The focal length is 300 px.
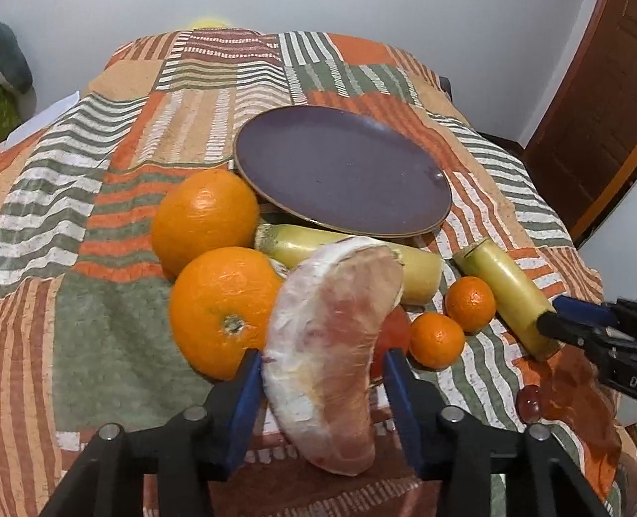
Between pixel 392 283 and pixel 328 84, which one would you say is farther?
pixel 328 84

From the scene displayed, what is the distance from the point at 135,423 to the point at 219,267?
0.082 metres

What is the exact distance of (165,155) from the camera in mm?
237

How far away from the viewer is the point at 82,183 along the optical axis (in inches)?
7.62

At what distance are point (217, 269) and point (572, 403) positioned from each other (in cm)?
27.0

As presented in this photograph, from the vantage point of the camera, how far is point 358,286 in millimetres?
108

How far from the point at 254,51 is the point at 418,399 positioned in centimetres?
57.2

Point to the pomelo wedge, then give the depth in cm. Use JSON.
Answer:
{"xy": [331, 351], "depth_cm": 10.3}

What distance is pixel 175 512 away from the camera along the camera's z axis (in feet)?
0.126

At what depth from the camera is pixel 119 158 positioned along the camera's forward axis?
223 millimetres

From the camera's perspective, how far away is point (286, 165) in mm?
242

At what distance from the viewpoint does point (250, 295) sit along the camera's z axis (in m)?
0.122

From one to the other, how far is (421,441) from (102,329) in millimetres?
158

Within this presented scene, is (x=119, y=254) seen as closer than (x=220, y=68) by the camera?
Yes

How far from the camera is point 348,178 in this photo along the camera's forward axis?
258 millimetres

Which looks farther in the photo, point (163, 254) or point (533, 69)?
point (533, 69)

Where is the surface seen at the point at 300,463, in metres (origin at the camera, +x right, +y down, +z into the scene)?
(-0.009, 0.092, 0.114)

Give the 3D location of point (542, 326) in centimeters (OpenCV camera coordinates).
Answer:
(15.4, 4.4, 16.4)
